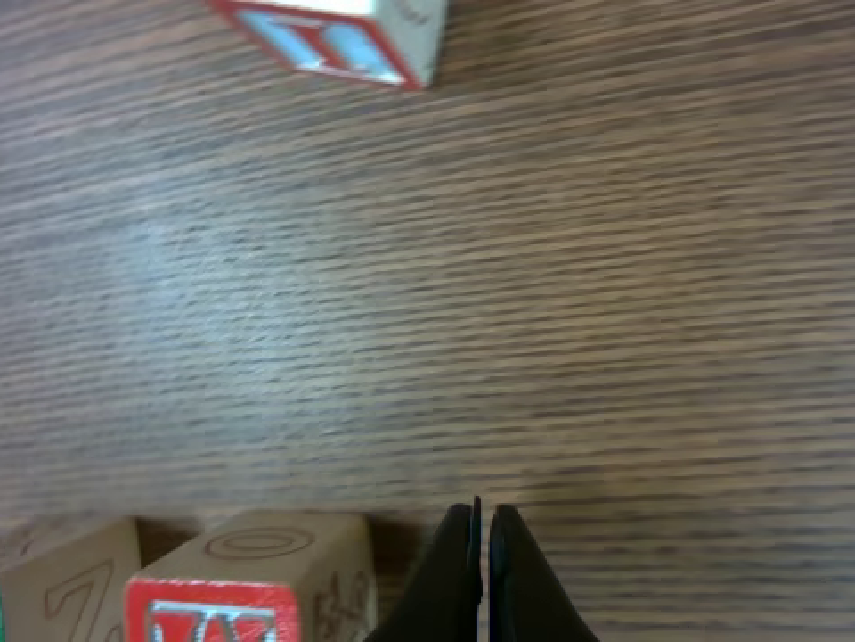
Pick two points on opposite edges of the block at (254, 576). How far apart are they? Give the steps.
Physical size ≈ 4.0 cm
Edges: (136, 576), (373, 576)
Size in the image = 373 - 136 = 237 px
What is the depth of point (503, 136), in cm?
10.8
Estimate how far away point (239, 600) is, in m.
0.086
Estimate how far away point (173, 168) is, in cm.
12.1
